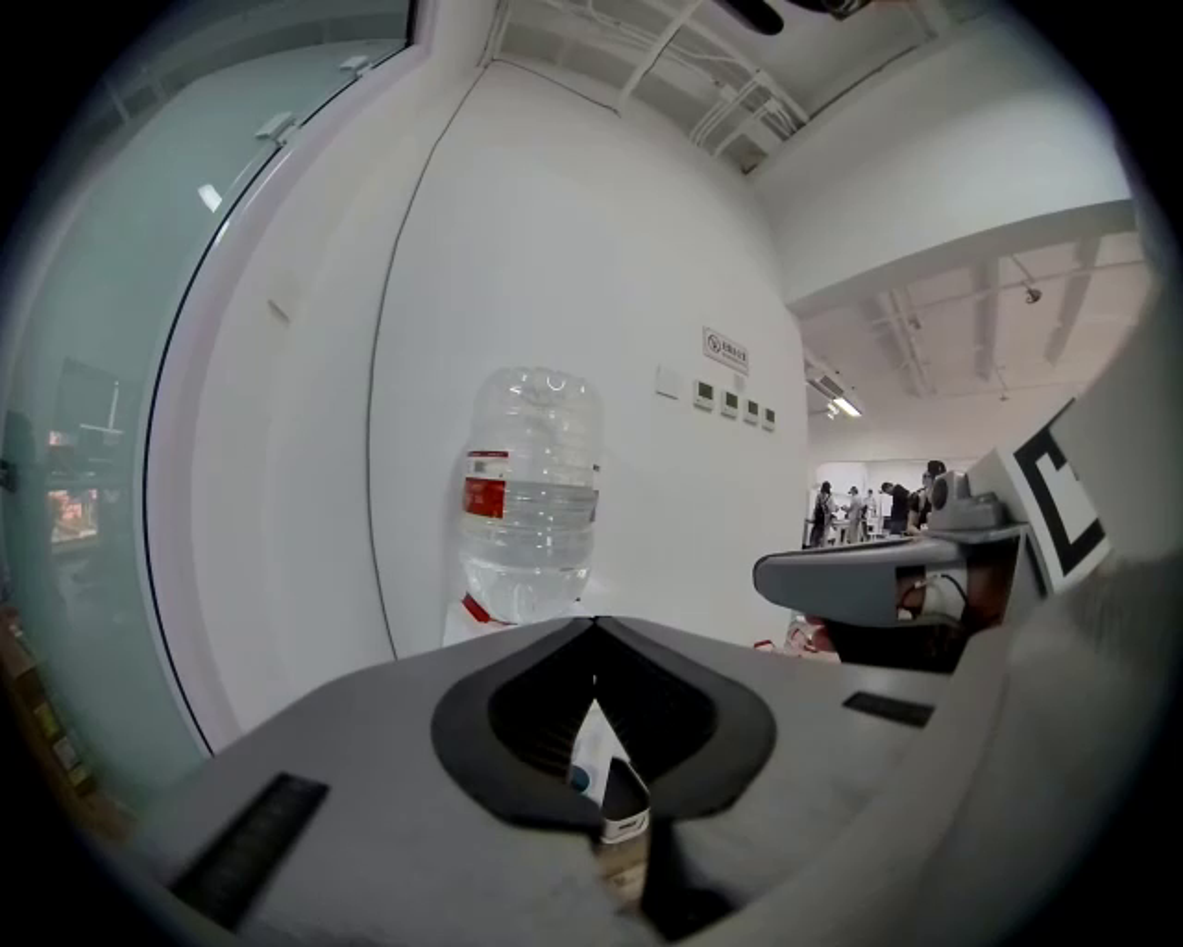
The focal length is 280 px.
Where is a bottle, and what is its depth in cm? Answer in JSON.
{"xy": [529, 492], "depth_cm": 42.3}
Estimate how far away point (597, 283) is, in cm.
74.7
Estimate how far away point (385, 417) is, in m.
0.521
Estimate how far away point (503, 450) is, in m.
0.423
